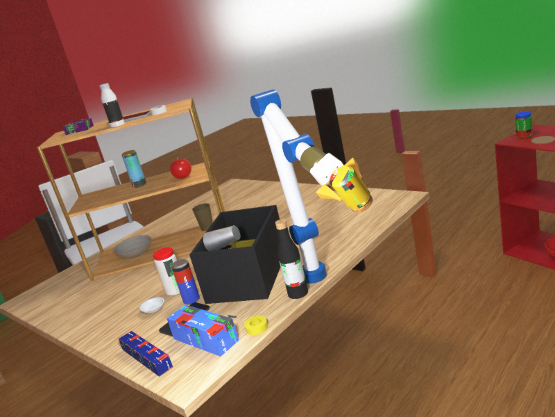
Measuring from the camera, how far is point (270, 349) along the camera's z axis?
2446mm

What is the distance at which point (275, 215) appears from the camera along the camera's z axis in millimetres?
1699

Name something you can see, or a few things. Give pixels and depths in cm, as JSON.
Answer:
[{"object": "box", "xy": [146, 353], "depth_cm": 133.6}, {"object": "bottle", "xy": [291, 263], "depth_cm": 144.5}, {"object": "bowl", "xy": [132, 246], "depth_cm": 207.5}]

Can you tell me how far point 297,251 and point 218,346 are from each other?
33.6 cm

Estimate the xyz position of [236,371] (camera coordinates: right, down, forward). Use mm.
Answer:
(-100, 401, 1288)

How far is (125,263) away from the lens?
1.975 m

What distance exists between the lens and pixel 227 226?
1789 millimetres

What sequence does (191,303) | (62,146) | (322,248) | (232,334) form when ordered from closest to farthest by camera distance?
(232,334), (191,303), (322,248), (62,146)

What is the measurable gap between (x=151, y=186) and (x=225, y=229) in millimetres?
487

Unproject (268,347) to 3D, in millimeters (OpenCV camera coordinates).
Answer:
(-41, 654, 2469)

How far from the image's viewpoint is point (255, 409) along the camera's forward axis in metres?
2.107

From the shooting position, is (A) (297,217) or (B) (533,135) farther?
(B) (533,135)

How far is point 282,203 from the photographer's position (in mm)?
2210

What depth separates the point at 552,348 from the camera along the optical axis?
6.720 ft

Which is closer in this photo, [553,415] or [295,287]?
[295,287]

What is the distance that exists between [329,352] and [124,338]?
1155 millimetres

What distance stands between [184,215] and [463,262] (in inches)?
58.39

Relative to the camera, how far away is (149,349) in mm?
1347
